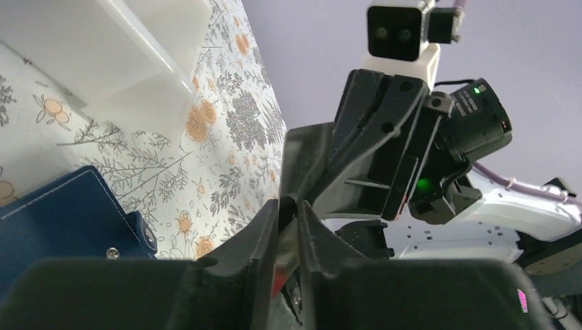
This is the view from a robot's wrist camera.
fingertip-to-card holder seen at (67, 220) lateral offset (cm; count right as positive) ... -11.8
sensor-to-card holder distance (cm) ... 15.6
